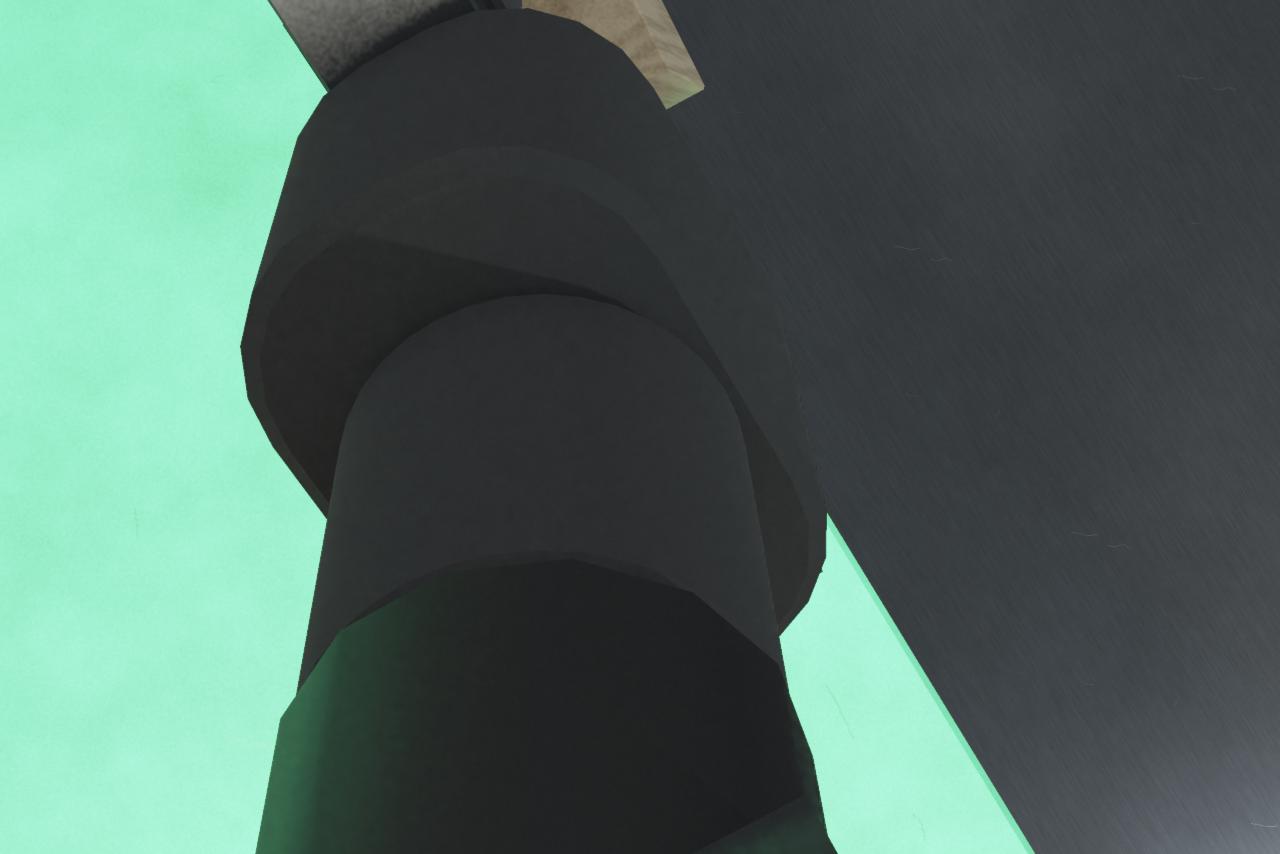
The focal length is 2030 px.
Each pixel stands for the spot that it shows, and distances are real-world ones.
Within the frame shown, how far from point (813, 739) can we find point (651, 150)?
38.0 centimetres

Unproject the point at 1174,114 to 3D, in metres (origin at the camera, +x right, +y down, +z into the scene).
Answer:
(0.381, -0.223, 1.449)

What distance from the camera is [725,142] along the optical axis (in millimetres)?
1449

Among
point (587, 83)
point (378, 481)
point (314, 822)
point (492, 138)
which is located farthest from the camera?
point (587, 83)

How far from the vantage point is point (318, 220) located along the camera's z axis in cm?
22.0

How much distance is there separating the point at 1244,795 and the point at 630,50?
47.07 inches

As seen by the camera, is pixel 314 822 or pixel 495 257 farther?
pixel 495 257

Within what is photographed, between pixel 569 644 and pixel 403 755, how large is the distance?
1.6 cm

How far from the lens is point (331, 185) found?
22.7 cm

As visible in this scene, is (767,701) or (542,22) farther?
(542,22)

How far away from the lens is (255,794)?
596 millimetres

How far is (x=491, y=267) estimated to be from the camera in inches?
8.70

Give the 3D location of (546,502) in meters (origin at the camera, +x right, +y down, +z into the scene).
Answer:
(-0.008, 0.007, 0.181)

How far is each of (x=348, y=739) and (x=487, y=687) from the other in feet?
0.04

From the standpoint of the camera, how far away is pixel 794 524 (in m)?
0.24

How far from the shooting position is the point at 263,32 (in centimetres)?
61.0

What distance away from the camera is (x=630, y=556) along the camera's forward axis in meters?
0.18

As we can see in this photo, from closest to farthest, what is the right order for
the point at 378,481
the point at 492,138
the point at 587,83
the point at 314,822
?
the point at 314,822 < the point at 378,481 < the point at 492,138 < the point at 587,83

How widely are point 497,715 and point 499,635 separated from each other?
1.1 cm

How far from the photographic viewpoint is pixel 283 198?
0.800ft

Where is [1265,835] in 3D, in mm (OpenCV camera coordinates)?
(436, 285, 1417)

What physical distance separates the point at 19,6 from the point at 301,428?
42.8 centimetres
